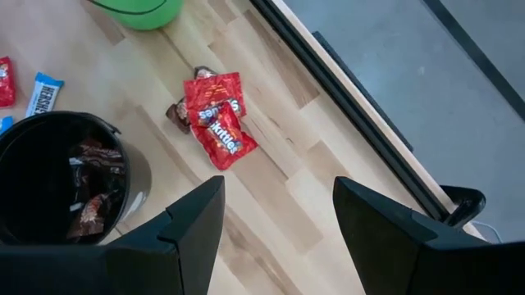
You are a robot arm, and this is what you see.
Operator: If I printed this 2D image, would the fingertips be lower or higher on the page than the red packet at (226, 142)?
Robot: Lower
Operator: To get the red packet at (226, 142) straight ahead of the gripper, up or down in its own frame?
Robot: Down
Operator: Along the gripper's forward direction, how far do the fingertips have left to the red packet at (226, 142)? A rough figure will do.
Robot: 25 centimeters
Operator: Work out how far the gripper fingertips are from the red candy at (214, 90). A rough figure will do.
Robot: 30 centimeters
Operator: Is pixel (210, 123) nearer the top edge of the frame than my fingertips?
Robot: Yes
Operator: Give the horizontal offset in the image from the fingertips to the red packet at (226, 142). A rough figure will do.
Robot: Left by 6 centimeters
